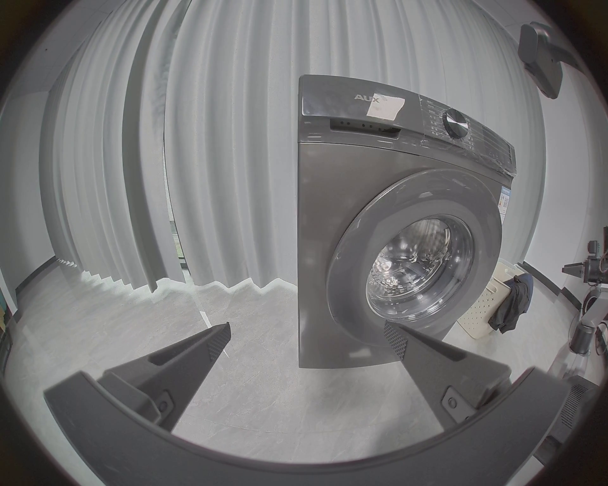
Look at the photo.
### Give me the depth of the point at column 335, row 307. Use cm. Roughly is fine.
about 35 centimeters

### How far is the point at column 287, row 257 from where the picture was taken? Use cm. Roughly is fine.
about 91 centimeters

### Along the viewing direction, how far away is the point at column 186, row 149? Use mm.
about 664 millimeters

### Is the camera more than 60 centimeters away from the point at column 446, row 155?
no

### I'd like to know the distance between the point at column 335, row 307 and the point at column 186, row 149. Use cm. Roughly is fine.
about 97 centimeters

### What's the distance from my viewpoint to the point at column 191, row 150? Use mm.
about 672 millimeters

